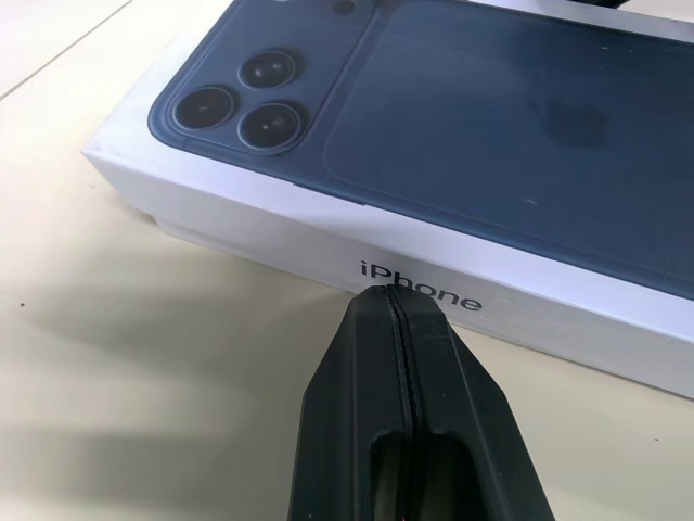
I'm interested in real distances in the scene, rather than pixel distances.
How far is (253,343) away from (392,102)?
6.9 cm

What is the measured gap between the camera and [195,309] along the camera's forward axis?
0.372ft

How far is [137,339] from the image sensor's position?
4.34 inches

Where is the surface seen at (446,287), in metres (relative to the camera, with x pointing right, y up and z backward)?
(0.021, -0.005, -0.090)

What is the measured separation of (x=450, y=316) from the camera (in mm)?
100

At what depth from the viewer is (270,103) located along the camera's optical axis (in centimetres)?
10.5

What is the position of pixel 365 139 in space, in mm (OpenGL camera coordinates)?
(4, 29, -101)

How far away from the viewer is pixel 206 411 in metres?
0.099

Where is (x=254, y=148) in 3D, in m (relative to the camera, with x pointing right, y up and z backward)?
(-0.022, 0.027, -0.100)

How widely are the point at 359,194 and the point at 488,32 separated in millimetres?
65

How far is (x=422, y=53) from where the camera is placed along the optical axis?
110mm

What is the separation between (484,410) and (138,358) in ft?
0.283

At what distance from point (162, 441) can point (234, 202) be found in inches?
2.24

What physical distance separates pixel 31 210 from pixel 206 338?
76 millimetres

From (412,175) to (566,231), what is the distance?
35mm

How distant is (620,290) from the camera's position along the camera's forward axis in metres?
0.080

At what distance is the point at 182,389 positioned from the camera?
0.337ft

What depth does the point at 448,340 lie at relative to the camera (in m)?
0.072
